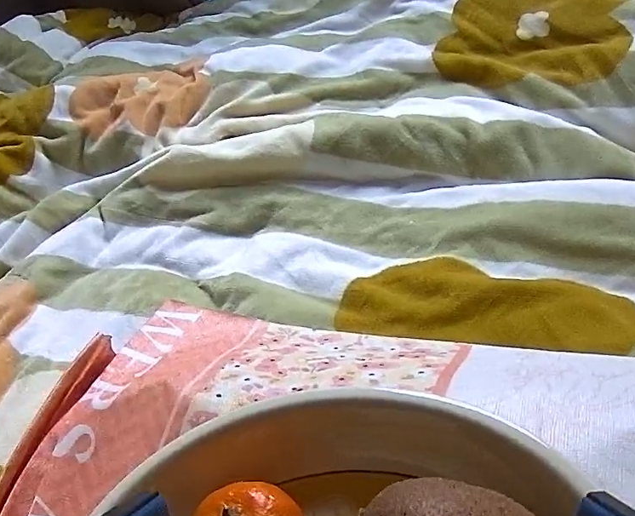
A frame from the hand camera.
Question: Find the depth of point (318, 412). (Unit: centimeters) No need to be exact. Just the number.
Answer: 21

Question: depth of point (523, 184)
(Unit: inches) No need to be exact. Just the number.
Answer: 23

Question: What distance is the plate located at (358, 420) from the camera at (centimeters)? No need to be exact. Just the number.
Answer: 21

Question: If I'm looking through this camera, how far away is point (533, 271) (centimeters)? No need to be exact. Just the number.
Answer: 52

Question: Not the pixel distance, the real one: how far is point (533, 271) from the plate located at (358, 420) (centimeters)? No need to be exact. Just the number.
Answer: 35

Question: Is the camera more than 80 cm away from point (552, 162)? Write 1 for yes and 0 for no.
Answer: 0

